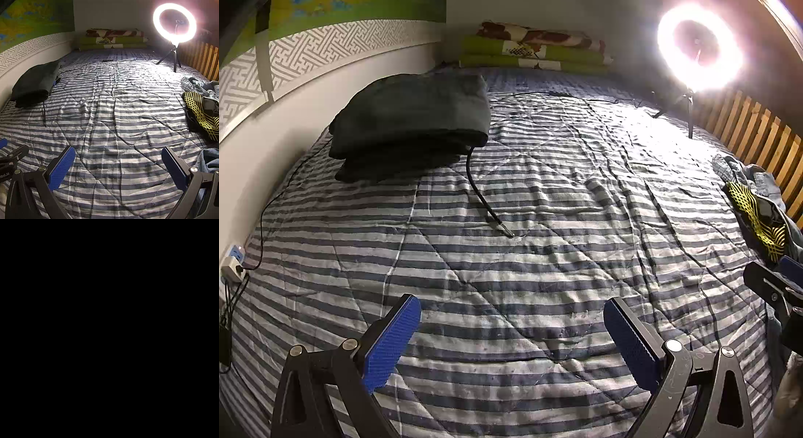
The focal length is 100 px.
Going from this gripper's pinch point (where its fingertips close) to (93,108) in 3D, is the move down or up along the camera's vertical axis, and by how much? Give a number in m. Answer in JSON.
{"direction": "up", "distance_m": 0.048}

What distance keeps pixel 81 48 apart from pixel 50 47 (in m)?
0.474

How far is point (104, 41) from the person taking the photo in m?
1.156

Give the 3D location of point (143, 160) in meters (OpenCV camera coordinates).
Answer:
(0.071, 0.106, 0.191)

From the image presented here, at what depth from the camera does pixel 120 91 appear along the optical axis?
37.4 cm

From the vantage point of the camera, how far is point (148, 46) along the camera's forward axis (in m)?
1.160

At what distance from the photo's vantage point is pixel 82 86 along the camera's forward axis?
0.440m

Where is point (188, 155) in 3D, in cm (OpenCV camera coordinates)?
(18.4, 10.4, 17.3)

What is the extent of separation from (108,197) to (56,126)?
243 millimetres

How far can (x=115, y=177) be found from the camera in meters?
0.171

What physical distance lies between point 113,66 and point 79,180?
23.37 inches

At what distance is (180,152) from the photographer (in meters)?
0.183

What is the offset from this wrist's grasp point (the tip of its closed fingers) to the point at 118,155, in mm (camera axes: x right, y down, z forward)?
(7, 52, 82)

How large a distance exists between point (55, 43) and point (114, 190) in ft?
4.783

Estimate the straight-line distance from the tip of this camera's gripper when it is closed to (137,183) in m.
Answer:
0.107

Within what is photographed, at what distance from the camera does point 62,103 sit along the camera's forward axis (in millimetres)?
364

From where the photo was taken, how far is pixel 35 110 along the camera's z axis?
359 mm

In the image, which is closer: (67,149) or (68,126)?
(67,149)

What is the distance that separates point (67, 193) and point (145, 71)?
59.3cm

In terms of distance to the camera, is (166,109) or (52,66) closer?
(166,109)

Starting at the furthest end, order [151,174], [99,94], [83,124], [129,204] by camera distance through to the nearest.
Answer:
[99,94], [83,124], [151,174], [129,204]

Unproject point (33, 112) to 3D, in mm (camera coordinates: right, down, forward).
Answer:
(-322, 6, 352)

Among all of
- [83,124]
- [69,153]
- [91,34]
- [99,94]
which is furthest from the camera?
[91,34]

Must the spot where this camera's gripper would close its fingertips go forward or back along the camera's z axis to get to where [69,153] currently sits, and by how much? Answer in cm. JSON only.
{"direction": "back", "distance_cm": 2.8}

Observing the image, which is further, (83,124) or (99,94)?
(99,94)

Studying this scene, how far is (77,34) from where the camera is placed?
1.414m

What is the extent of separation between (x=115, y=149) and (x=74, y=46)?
6.355 feet
